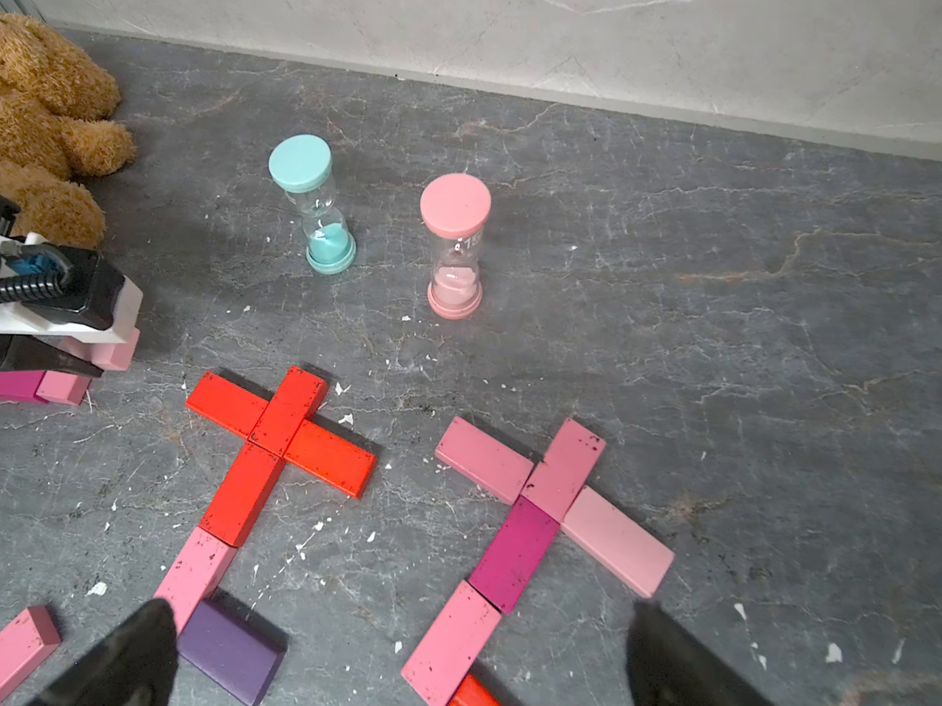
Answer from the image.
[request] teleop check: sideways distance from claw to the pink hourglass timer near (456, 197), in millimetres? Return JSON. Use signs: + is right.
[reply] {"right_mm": 28}
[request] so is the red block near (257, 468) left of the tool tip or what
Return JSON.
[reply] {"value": true}
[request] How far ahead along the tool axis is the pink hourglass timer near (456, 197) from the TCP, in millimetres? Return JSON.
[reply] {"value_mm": 235}
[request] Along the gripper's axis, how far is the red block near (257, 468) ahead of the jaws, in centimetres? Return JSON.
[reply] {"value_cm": 18.7}
